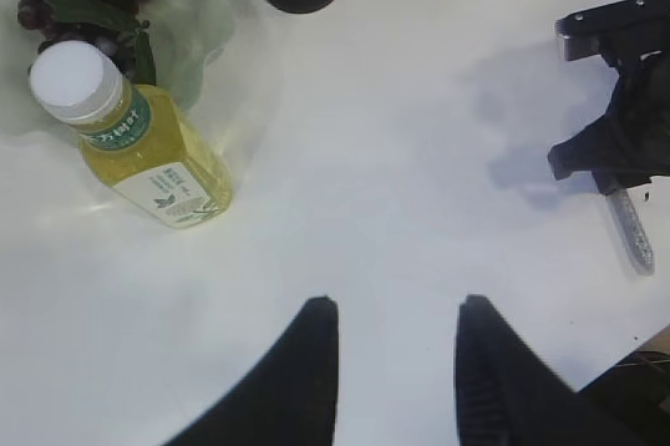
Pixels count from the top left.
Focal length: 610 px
### how much further does the gripper need to advance to be level with the glittery colored glue at (634, 231)
A rough figure will do.
Approximately 336 mm

### What's the horizontal offset of the glittery colored glue at (634, 231) from the tool tip in this view? A rough figure will do.
Right: 190 mm

